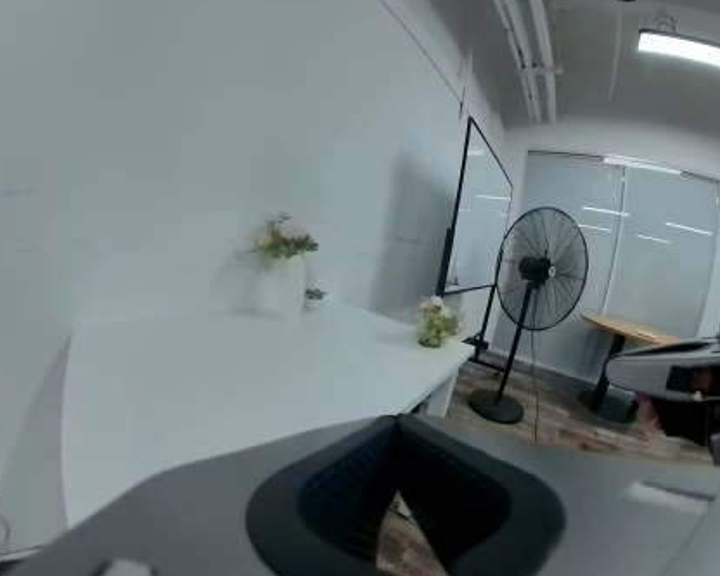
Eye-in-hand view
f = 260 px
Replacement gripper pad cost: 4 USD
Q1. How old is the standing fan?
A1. Can't tell from the photo.

Q2. depth of the fan @ (542, 268) relative to the desk @ (232, 379), how much more
In millimeters, please. Answer in a sentence.
A2. The fan @ (542, 268) is more remote from the camera than the desk @ (232, 379) by 966 mm.

Q3. Compare the depth of point (388, 371) and point (253, 118); which is closer to the camera? Answer in a sentence.
A3. Of point (388, 371) and point (253, 118), the shallower in depth is point (388, 371).

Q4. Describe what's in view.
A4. A gripper faces a white table with flower arrangements on it, and behind it are a black standing fan, a whiteboard-like panel on a stand and a small round-edged wooden table.

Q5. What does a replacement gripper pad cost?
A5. 4 USD

